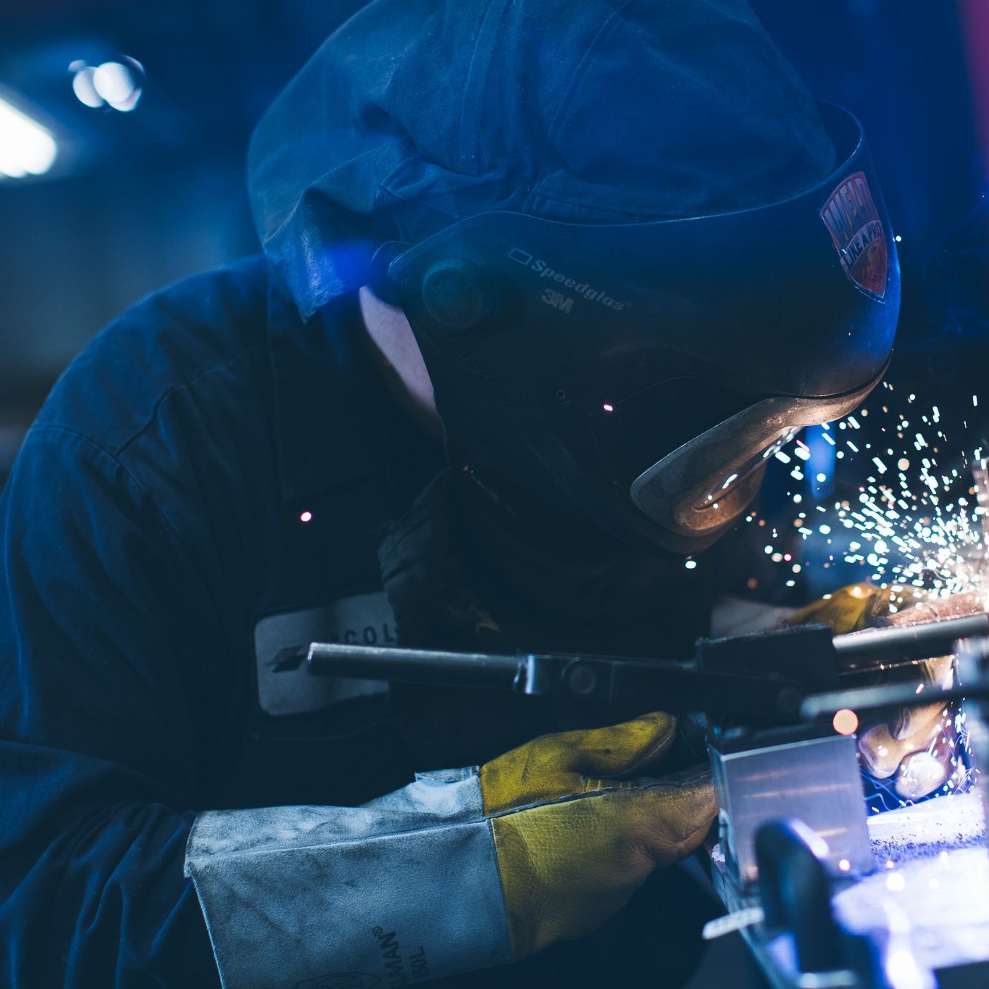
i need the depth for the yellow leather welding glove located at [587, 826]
About 66 cm.
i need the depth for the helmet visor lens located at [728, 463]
About 68 cm.
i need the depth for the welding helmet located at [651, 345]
About 65 cm.
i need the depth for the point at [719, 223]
About 63 cm.
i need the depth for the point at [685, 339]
About 64 cm.
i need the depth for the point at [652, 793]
About 66 cm.
